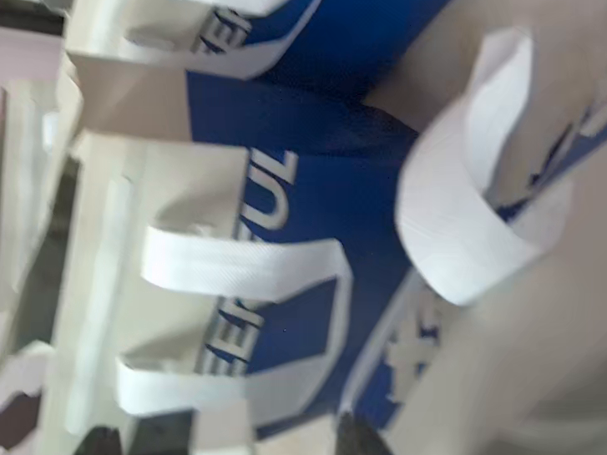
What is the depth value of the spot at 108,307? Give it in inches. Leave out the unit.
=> 11.3
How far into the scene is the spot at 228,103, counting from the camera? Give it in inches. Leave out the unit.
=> 13.4
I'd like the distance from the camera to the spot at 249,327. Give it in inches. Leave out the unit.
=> 12.8
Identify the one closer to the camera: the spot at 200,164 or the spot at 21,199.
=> spot at 200,164
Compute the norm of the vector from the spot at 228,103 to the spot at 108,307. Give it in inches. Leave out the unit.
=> 5.3
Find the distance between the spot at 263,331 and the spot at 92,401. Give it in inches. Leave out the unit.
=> 4.0
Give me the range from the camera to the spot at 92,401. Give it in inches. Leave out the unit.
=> 12.4
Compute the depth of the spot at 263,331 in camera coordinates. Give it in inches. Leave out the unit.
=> 13.0
